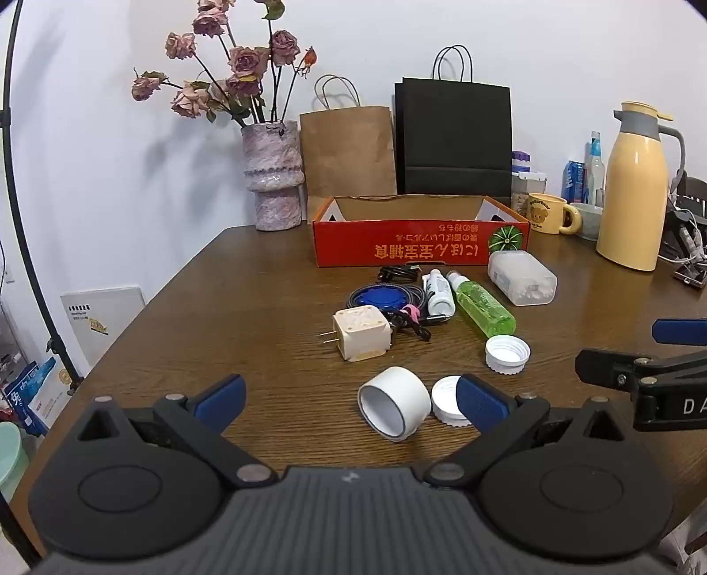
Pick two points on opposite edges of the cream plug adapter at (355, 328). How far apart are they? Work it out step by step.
Actual size ≈ 4.8 cm
Edges: (351, 308), (363, 359)
Size in the image = √((363 - 351)² + (359 - 308)²) = 52 px
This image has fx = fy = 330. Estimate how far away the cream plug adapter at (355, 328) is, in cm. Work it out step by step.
Distance = focal length · actual size / size in the image = 330 · 4.8 / 52 = 30.5 cm
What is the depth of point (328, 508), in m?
0.048
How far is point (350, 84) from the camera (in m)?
0.665
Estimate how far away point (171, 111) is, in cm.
66.3
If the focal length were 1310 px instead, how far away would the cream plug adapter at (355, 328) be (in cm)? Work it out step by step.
Distance = focal length · actual size / size in the image = 1310 · 4.8 / 52 = 120.9 cm
